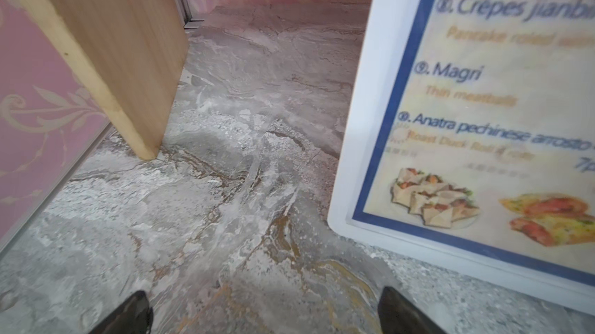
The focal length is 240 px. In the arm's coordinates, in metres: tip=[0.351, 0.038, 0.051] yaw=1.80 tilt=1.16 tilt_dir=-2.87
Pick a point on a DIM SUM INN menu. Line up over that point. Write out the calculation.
DIM SUM INN menu: pixel (498, 112)
Going straight down, the gripper lands at: (272, 317)
Gap right in the image ≈ 0.085 m
Gap up in the image ≈ 0.043 m
Image right, in the arm's axes = (cos(yaw), sin(yaw)) = (cos(1.80), sin(1.80)) = (-0.227, 0.974)
Image up, in the arm's axes = (-sin(yaw), cos(yaw)) = (-0.974, -0.227)
Move = gap right * image right + gap up * image up = 0.085 * (-0.227, 0.974) + 0.043 * (-0.974, -0.227) = (-0.061, 0.073) m
Target = tip + move = (0.351, 0.038) + (-0.061, 0.073) = (0.290, 0.111) m
Length of the move = sqrt((-0.061)^2 + 0.073^2) = 0.095 m
Lined up before the move (within 0.02 m)? 0.095 >= 0.02, so no
